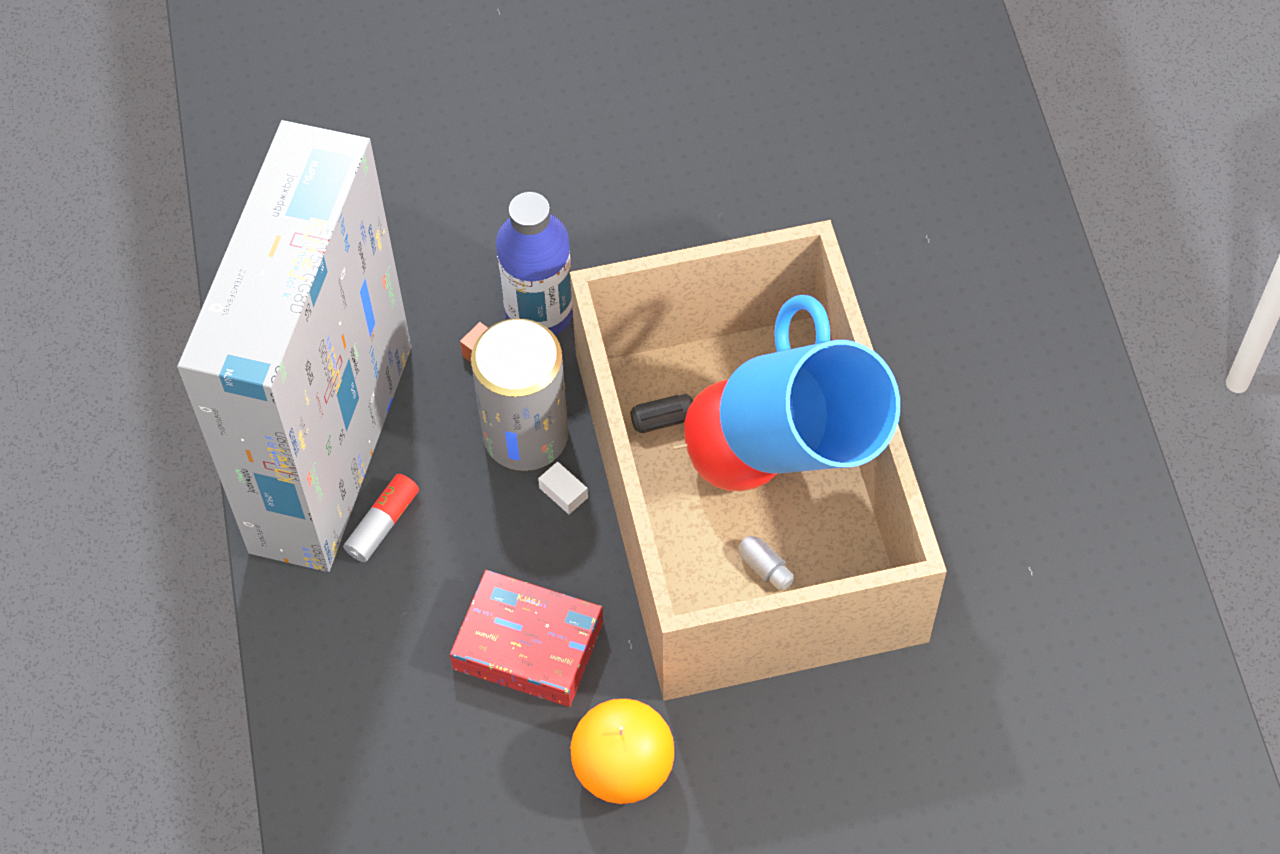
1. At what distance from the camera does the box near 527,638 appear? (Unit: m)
Close to 1.60 metres.
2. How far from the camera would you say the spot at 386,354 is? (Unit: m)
Its depth is about 1.68 metres.
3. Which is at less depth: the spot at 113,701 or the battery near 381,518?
It's the battery near 381,518.
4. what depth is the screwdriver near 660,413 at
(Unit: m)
1.69 metres.
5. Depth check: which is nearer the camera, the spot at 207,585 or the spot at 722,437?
The nearer one is the spot at 722,437.
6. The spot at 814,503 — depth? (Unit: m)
1.68 metres or so.
